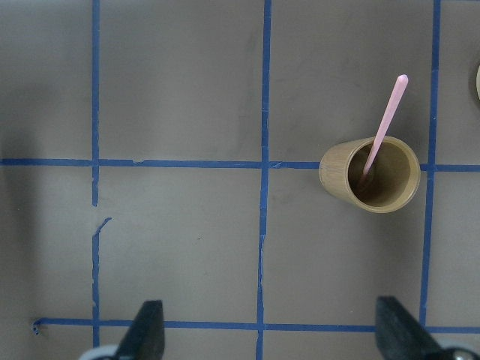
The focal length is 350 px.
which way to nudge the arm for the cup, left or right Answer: right
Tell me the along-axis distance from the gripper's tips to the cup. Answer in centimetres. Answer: 26.8 centimeters
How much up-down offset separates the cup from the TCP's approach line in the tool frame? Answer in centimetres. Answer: 2.2 centimeters up
